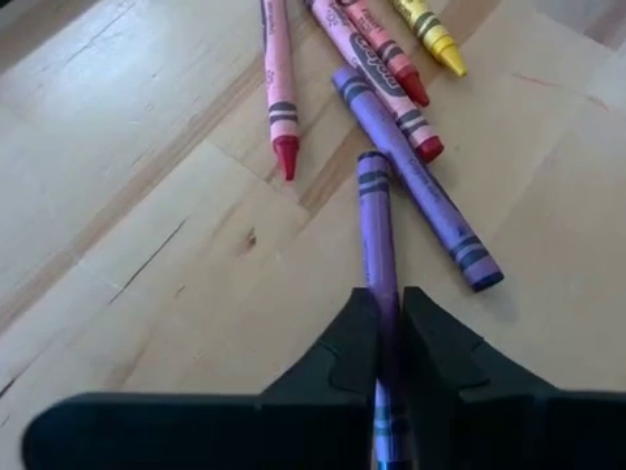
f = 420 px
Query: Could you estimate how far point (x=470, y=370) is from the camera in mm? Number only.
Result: 63
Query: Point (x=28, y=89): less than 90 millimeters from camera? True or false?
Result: False.
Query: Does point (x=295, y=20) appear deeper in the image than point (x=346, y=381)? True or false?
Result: True.
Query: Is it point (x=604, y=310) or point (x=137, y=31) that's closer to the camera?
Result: point (x=604, y=310)
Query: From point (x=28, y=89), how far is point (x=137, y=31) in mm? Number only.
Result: 40
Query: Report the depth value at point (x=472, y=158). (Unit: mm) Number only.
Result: 126
